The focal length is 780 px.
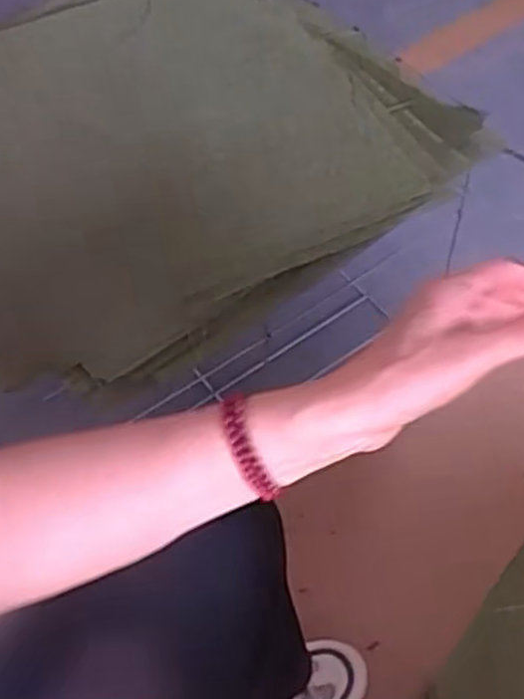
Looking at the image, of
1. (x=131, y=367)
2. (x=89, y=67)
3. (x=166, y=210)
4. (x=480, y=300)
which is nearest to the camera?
(x=480, y=300)

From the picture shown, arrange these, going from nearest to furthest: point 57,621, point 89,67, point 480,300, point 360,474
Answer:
point 480,300
point 57,621
point 89,67
point 360,474

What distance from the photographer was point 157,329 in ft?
2.018

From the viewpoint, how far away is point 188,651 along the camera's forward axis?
0.553m

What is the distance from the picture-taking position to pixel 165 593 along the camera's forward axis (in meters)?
0.557

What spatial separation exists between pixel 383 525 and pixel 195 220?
449 mm

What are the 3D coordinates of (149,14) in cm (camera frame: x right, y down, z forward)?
(-12.6, -37.6, 87.3)

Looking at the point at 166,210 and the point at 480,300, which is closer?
the point at 480,300

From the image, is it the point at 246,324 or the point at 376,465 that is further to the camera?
the point at 376,465

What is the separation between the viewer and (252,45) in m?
0.811

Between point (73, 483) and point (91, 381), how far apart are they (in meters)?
0.212

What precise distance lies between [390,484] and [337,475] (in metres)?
0.065

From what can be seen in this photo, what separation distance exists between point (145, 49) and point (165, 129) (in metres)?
0.122

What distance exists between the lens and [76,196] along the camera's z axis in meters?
0.737

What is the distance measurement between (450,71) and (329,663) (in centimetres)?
109.1

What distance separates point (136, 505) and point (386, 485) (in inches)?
23.67

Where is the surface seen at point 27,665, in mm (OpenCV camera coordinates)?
(-159, 214, 533)

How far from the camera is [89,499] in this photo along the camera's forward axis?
398 mm

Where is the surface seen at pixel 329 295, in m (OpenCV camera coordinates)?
(0.071, -0.058, 0.826)

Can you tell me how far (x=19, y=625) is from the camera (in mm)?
539

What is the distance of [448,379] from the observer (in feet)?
1.238

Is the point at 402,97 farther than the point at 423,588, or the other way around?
the point at 423,588

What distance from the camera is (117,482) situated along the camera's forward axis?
0.397 meters
